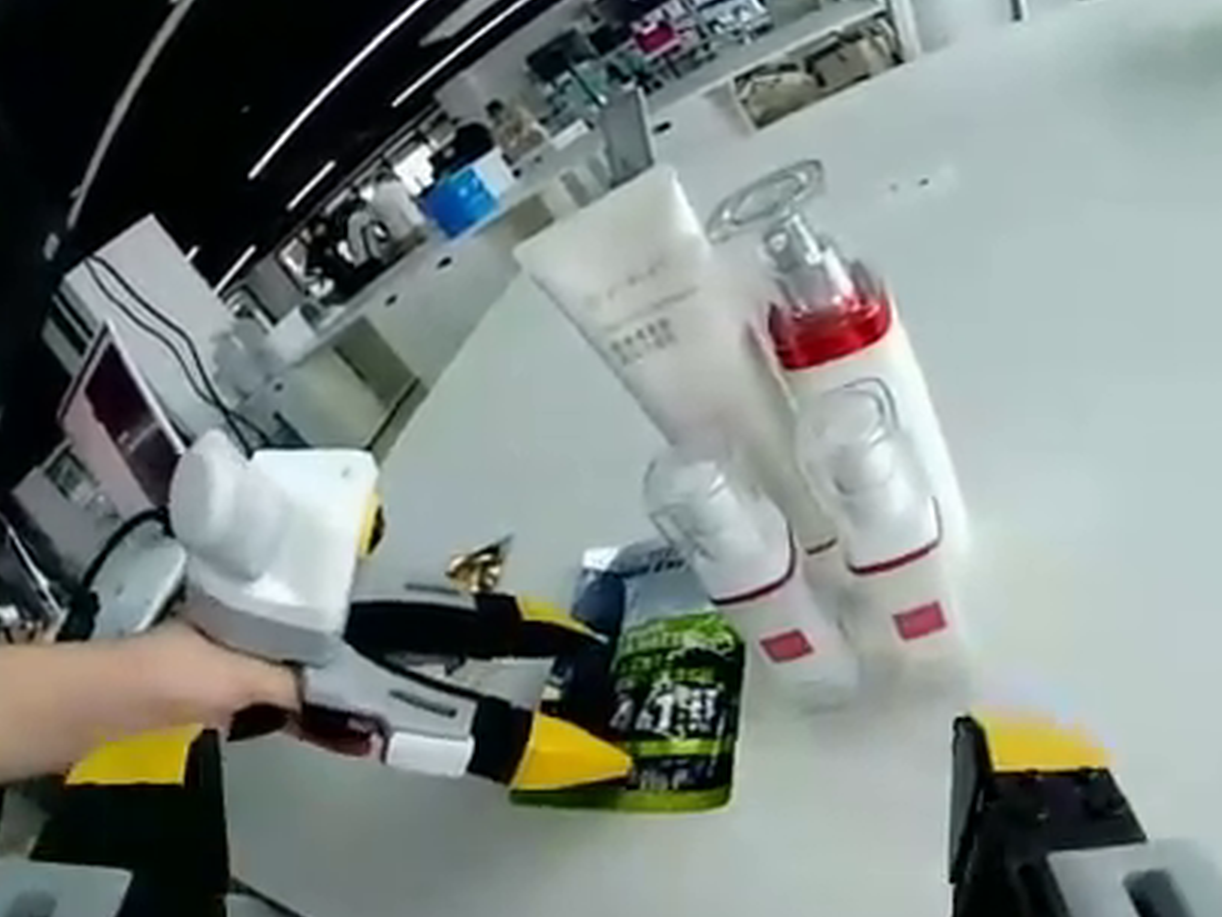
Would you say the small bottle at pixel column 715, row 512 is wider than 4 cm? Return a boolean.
false
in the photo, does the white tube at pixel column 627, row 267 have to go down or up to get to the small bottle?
down
